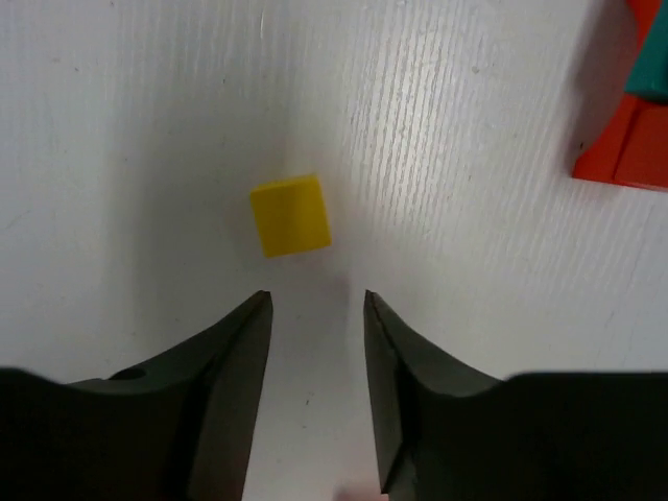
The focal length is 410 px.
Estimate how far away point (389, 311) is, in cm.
12.4
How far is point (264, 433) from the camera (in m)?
0.196
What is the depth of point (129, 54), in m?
0.149
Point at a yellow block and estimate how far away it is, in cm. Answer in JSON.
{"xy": [290, 215], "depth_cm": 14.4}
